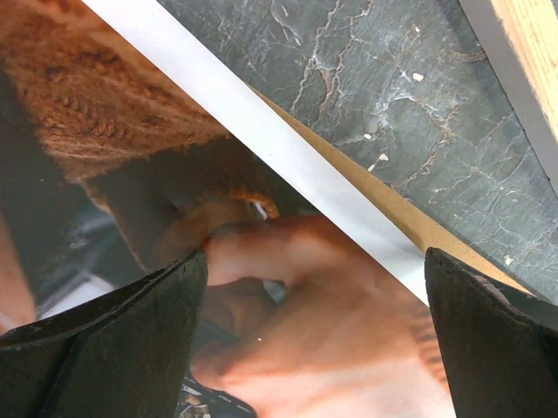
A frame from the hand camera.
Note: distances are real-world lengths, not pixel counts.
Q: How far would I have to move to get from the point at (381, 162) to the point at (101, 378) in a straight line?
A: Roughly 11.2 cm.
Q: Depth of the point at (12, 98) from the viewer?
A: Roughly 14.2 cm.
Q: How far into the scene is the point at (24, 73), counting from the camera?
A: Roughly 13.8 cm.
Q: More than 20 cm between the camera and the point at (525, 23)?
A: No.
